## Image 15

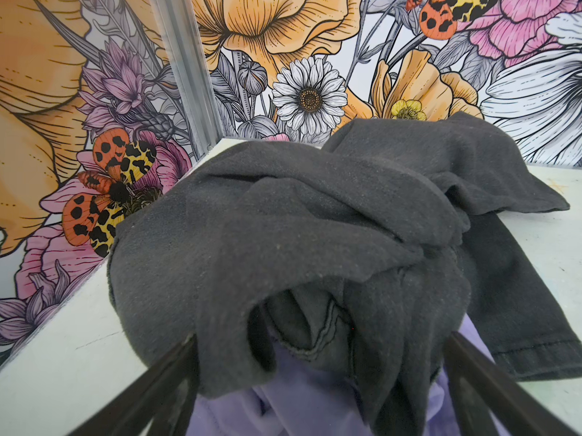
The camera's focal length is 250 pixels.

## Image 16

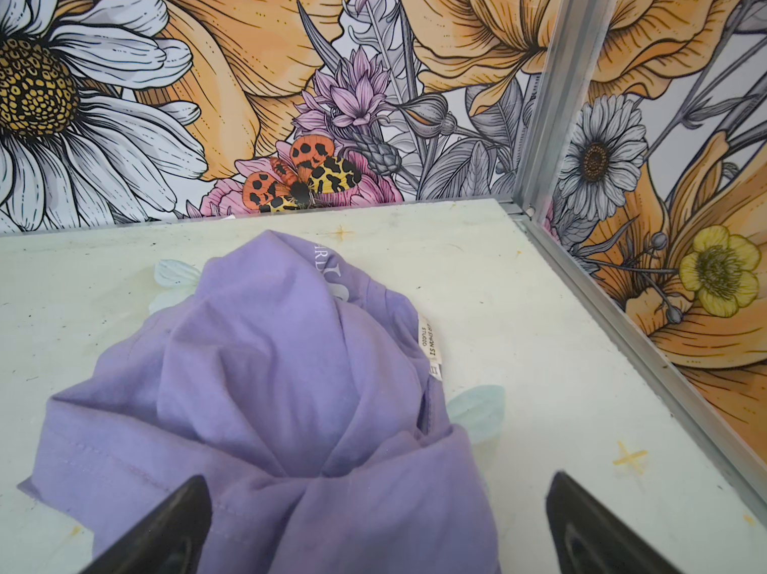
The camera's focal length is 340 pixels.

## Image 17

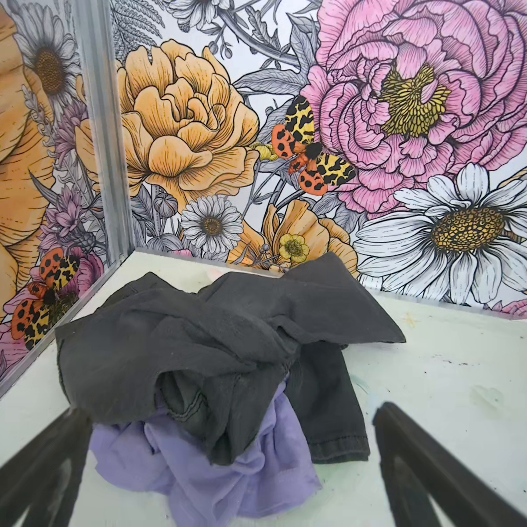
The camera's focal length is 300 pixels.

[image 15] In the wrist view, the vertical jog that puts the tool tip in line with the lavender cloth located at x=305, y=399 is 1.6 inches down.
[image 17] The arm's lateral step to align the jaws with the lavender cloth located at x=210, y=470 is 0.7 inches to the left.
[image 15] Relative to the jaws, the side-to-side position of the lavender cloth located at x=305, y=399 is 0.3 inches to the left.
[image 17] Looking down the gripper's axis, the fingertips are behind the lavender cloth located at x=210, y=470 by 3.4 inches.
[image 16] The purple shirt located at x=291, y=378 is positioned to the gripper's left.
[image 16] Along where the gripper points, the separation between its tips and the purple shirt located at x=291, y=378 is 3.3 inches.
